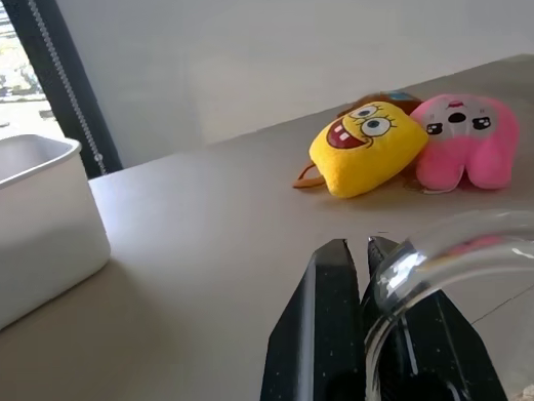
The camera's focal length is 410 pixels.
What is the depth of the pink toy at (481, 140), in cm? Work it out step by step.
Physical size ≈ 7.1 cm
Endpoints: (427, 144), (518, 138)
Apparent size = √((518 − 427)² + (144 − 138)²) = 91 px
Distance = focal length × physical size ÷ apparent size = 410 × 7.1 ÷ 91 = 32.0 cm
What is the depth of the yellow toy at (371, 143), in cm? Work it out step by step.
Physical size ≈ 11.1 cm
Endpoints: (299, 187), (412, 119)
Apparent size = √((412 − 299)² + (187 − 119)²) = 132 px
Distance = focal length × physical size ÷ apparent size = 410 × 11.1 ÷ 132 = 34.5 cm
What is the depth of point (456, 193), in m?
0.324
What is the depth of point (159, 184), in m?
0.413
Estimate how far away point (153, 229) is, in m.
0.338
